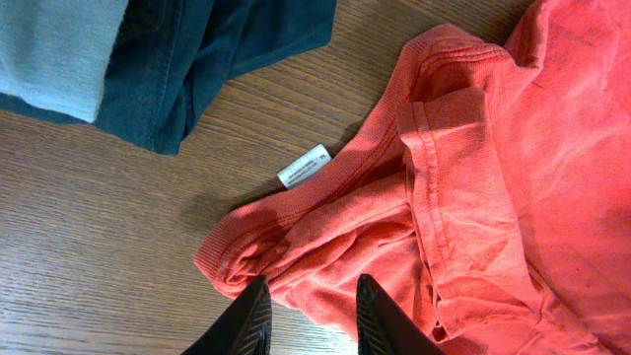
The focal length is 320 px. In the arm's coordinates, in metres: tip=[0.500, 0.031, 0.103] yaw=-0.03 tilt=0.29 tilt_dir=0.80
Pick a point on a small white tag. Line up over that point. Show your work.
Small white tag: pixel (310, 163)
Going straight down, the gripper lands at: (281, 193)
Gap right in the image: about 0.018 m
Gap up in the image: about 0.018 m
Image right, in the arm's axes = (cos(yaw), sin(yaw)) = (cos(-0.03), sin(-0.03)) = (1.000, -0.030)
Image up, in the arm's axes = (-sin(yaw), cos(yaw)) = (0.030, 1.000)
Move = gap right * image right + gap up * image up = 0.018 * (1.000, -0.030) + 0.018 * (0.030, 1.000) = (0.019, 0.017) m
Target = tip + move = (0.500, 0.031) + (0.019, 0.017) = (0.519, 0.048) m
Distance to move = sqrt(0.019^2 + 0.017^2) = 0.025 m
Lined up already (within 0.02 m)? 0.025 >= 0.02, so no
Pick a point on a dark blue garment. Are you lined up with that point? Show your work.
Dark blue garment: pixel (191, 42)
Going straight down, the gripper lands at: (281, 193)
Gap right in the image: about -0.040 m
Gap up in the image: about 0.079 m
Image right, in the arm's axes = (cos(yaw), sin(yaw)) = (cos(-0.03), sin(-0.03)) = (1.000, -0.030)
Image up, in the arm's axes = (-sin(yaw), cos(yaw)) = (0.030, 1.000)
Move = gap right * image right + gap up * image up = -0.040 * (1.000, -0.030) + 0.079 * (0.030, 1.000) = (-0.038, 0.080) m
Target = tip + move = (0.500, 0.031) + (-0.038, 0.080) = (0.462, 0.111) m
Distance to move = sqrt((-0.038)^2 + 0.080^2) = 0.089 m
Lined up (within 0.02 m)? 0.089 >= 0.02, so no
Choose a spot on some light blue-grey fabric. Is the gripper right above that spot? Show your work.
Light blue-grey fabric: pixel (57, 33)
Going straight down, the gripper lands at: (281, 193)
Gap right in the image: about -0.074 m
Gap up in the image: about 0.075 m
Image right, in the arm's axes = (cos(yaw), sin(yaw)) = (cos(-0.03), sin(-0.03)) = (1.000, -0.030)
Image up, in the arm's axes = (-sin(yaw), cos(yaw)) = (0.030, 1.000)
Move = gap right * image right + gap up * image up = -0.074 * (1.000, -0.030) + 0.075 * (0.030, 1.000) = (-0.072, 0.077) m
Target = tip + move = (0.500, 0.031) + (-0.072, 0.077) = (0.428, 0.108) m
Distance to move = sqrt((-0.072)^2 + 0.077^2) = 0.105 m
Lined up (within 0.02 m)? 0.105 >= 0.02, so no
